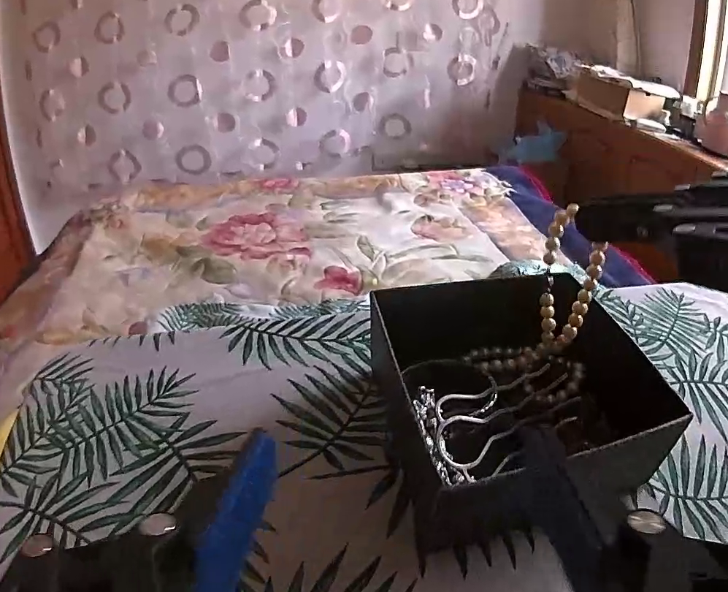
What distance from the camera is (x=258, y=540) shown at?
17.8 centimetres

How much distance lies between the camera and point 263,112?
1.83 meters

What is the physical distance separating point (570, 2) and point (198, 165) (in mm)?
2008

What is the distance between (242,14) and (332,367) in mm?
1851

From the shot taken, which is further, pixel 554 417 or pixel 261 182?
pixel 261 182

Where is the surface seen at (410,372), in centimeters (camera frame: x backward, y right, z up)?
(-25.5, 2.7, -4.4)

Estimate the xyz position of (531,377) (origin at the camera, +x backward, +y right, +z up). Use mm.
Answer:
(-237, 94, -45)

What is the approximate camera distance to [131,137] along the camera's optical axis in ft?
5.64

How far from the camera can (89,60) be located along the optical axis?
1.47 meters

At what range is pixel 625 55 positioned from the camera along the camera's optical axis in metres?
1.61

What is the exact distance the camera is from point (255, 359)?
280 mm

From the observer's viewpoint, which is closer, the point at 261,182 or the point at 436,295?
the point at 436,295

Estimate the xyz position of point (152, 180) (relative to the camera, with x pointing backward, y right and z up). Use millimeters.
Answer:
(-1852, -971, 530)

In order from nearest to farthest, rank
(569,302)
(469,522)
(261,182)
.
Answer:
(469,522) < (569,302) < (261,182)

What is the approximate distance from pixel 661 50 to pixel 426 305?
6.956ft

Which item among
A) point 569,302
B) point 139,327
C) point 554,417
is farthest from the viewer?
point 139,327

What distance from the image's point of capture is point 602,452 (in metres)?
0.15

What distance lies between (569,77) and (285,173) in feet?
4.54

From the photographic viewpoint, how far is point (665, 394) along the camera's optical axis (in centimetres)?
17.5

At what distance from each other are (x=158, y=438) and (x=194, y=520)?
17.7cm

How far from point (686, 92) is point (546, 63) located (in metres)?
0.69

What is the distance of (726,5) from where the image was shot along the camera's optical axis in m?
1.13

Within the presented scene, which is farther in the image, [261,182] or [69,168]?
[69,168]
